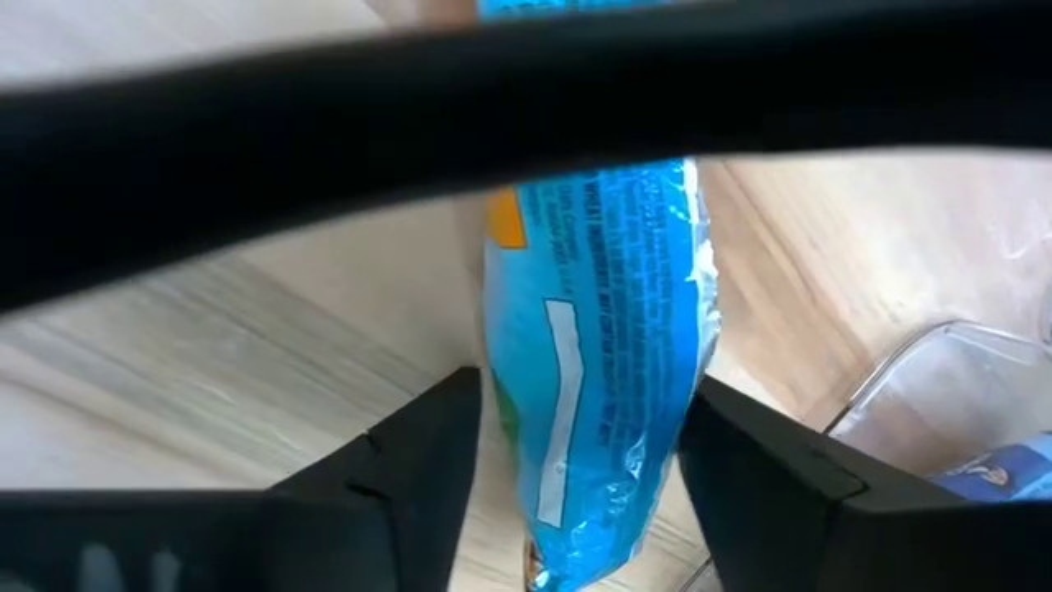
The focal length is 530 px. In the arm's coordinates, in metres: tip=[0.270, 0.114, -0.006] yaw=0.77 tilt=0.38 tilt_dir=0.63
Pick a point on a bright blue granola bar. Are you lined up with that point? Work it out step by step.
Bright blue granola bar: at (600, 313)
Spot straight below the gripper: (579, 393)
Error right in the image ≈ -0.009 m (measured in the arm's xy plane; from this camera angle, the point appears right of the landing spot)
Error up in the image ≈ 0.028 m
Image right, in the arm's axes = (cos(yaw), sin(yaw)) = (cos(0.77), sin(0.77)) = (0.718, 0.696)
Image up, in the arm's axes = (-sin(yaw), cos(yaw)) = (-0.696, 0.718)
Move = error right × image right + error up × image up = -0.009 × (0.718, 0.696) + 0.028 × (-0.696, 0.718) = (-0.026, 0.014) m
Goal = tip + move = (0.270, 0.114) + (-0.026, 0.014) = (0.244, 0.128) m
Length of the move = √((-0.026)² + 0.014²) = 0.030 m
Lined up (within 0.02 m)? 0.030 ≥ 0.02, so no
